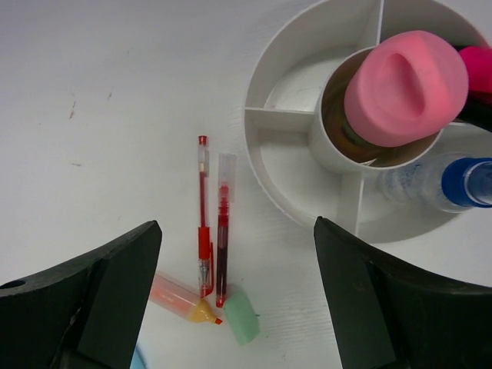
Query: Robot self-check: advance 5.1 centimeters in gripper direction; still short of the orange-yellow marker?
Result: no
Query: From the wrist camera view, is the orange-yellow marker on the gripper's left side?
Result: yes
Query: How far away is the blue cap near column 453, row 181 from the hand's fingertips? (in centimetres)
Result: 11.2 centimeters
